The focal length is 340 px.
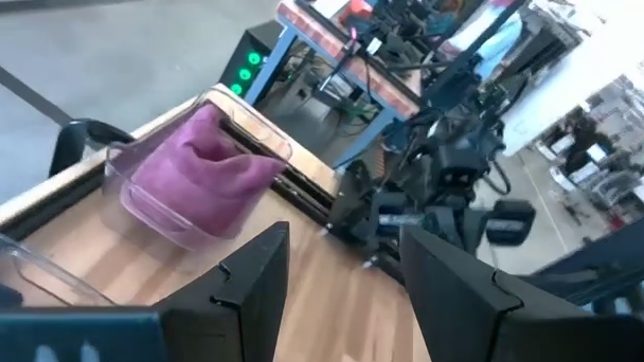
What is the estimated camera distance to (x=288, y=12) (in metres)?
1.582

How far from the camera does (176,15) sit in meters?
2.603

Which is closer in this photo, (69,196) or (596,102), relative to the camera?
(69,196)

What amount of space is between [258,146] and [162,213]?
1.037 feet

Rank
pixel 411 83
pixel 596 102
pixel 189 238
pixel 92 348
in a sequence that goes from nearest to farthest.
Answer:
pixel 92 348 → pixel 189 238 → pixel 411 83 → pixel 596 102

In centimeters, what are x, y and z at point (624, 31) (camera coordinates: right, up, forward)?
(376.2, 186.4, 422.8)

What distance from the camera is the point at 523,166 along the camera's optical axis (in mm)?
5314

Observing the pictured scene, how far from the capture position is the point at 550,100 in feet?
15.902

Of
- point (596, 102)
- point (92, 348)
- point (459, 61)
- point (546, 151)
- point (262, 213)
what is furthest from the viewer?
point (546, 151)

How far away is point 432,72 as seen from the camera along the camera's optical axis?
2.044 meters

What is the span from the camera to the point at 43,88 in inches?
58.80

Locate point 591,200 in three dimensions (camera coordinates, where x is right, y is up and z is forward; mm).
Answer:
(3940, -287, 4950)

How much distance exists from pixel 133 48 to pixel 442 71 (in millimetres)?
1800

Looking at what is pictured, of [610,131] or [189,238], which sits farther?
[610,131]

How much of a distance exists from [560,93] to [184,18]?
490.6 cm

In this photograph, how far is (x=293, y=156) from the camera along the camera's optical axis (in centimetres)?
75.5

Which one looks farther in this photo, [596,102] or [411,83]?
[596,102]

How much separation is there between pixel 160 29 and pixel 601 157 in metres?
5.641

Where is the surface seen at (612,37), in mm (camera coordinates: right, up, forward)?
(3679, 1815, 4295)

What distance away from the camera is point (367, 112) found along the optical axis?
2683 mm

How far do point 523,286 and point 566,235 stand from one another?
5402 mm

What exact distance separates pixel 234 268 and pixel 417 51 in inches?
95.68

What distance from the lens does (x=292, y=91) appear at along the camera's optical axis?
2.493 metres
